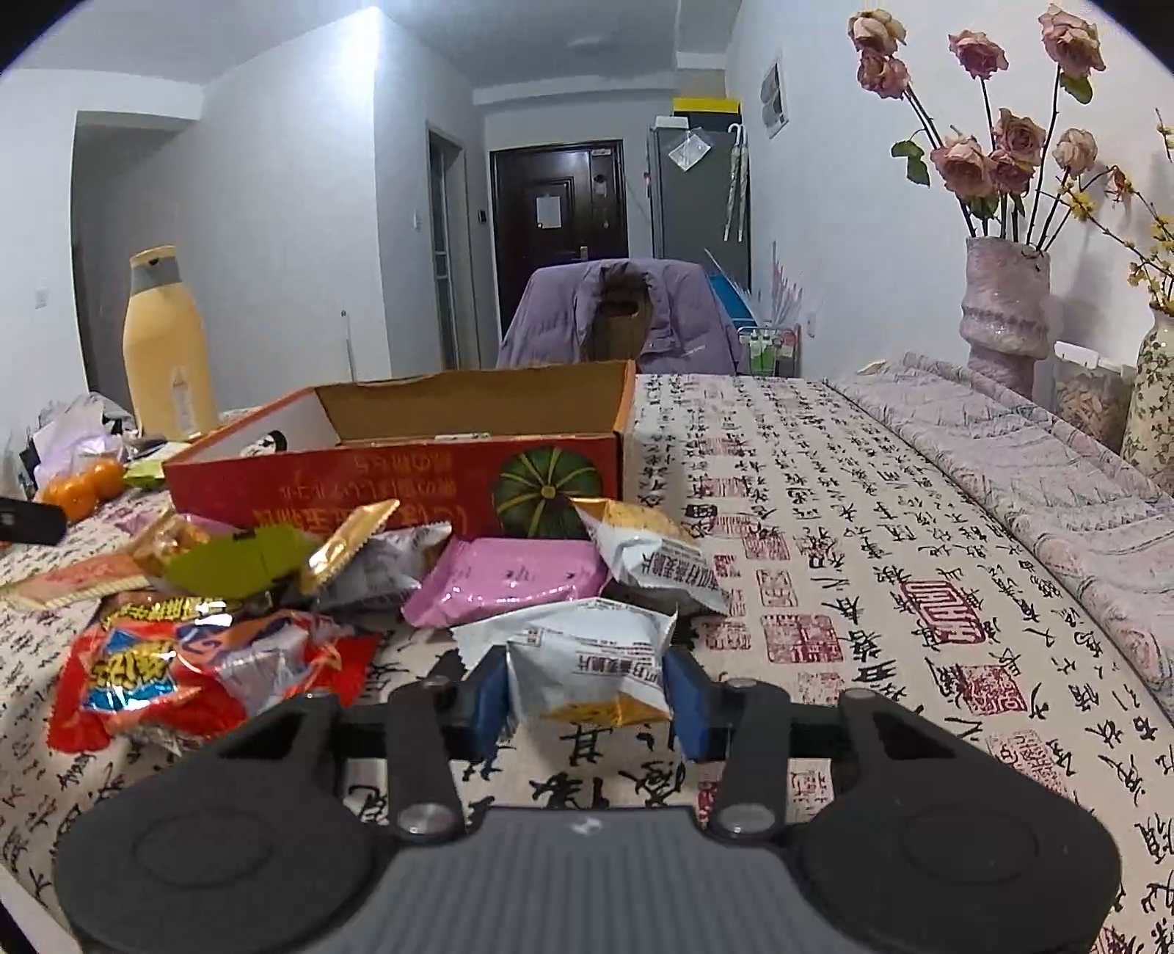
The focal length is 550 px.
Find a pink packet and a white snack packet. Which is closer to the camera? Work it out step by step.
Pink packet: pixel (483, 577), depth ≈ 24.7 cm
White snack packet: pixel (585, 660), depth ≈ 13.3 cm
Depths: 13.3 < 24.7
Closer to the camera: white snack packet
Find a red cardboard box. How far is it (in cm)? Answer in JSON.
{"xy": [491, 452], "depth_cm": 27.1}
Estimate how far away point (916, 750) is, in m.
0.069
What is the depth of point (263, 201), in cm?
228.6
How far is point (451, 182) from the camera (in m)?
3.474
